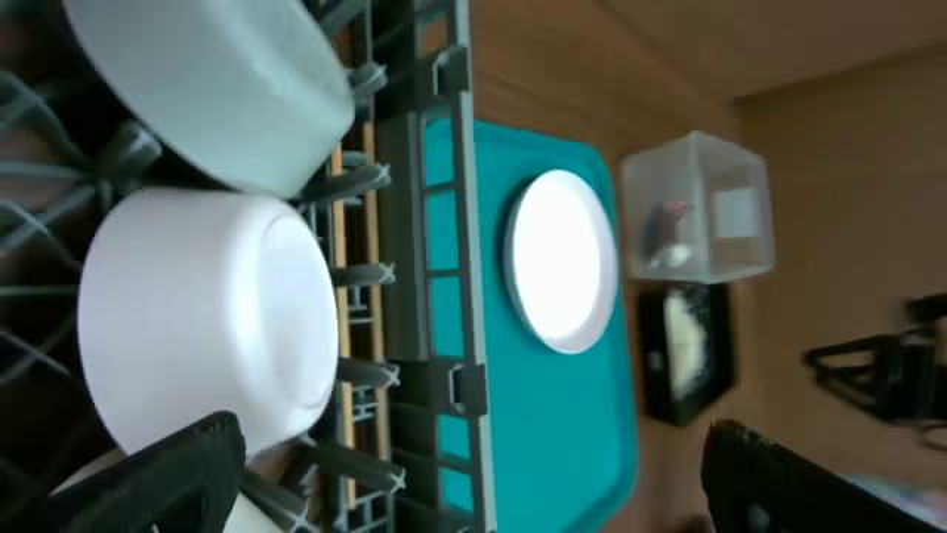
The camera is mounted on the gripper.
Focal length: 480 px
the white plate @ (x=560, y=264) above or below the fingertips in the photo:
Above.
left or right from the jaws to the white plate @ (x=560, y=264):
Right.
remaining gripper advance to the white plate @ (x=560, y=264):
380 mm.
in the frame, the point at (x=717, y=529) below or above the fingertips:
Below.
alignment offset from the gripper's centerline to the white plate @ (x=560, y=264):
Right by 88 mm, down by 144 mm.
